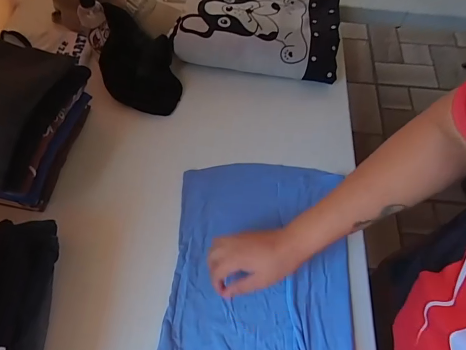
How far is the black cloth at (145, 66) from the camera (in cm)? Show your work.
Edges: (101, 3), (169, 114)
Actual size: about 25.9 cm
Size in pixels = sqrt((169 - 101)^2 + (114 - 3)^2) = 130 px
Focal length: about 340 px
Distance = focal length * actual size / size in pixels = 340 * 25.9 / 130 = 67.7 cm
